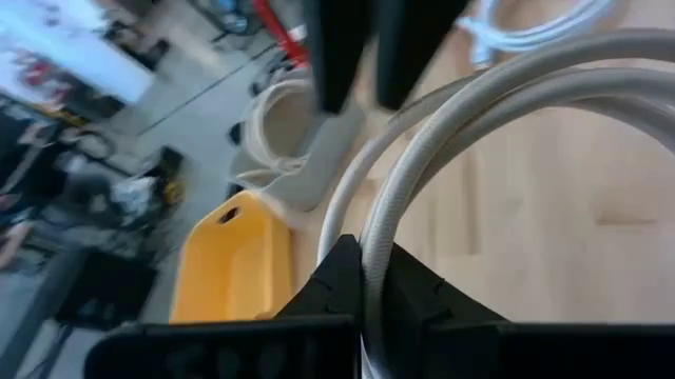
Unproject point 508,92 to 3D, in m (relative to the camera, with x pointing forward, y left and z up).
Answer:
(0.089, -0.044, 0.026)

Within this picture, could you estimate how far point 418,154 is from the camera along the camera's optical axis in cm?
8.7

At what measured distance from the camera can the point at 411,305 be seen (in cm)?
6.5

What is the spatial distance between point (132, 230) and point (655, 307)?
11.733ft

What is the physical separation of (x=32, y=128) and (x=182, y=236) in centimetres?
148.6

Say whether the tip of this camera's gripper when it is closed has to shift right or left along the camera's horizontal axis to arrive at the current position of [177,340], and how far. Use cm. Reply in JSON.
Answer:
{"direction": "left", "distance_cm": 2.7}

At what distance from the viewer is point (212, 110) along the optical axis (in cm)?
358.8

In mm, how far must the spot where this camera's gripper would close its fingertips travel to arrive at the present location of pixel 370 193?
308

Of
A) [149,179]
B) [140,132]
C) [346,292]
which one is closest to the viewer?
[346,292]

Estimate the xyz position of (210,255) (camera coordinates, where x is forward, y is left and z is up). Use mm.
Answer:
(491, 188, -90)

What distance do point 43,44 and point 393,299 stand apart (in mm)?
6405

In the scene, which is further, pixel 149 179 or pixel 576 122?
pixel 149 179

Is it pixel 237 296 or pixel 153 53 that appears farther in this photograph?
pixel 153 53

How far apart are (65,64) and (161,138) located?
2.167 m

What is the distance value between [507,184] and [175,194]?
3295mm

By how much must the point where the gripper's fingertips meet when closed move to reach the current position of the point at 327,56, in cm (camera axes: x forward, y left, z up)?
(2.0, 1.5, 7.1)

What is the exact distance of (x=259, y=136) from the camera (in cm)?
50.2

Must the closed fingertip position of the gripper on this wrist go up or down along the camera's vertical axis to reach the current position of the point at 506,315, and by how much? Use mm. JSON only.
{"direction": "down", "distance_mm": 77}

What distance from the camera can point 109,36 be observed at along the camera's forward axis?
5.143 meters

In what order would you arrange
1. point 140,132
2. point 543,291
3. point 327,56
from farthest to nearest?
point 140,132, point 543,291, point 327,56

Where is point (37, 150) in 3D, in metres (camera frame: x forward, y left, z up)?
(2.711, 2.433, 0.343)

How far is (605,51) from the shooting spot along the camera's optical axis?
0.084 m

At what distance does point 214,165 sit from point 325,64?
118.60 inches

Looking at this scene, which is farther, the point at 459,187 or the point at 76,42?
the point at 76,42

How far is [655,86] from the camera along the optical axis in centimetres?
8.4

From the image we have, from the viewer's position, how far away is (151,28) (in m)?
5.480

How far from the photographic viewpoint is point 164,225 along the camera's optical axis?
2963mm
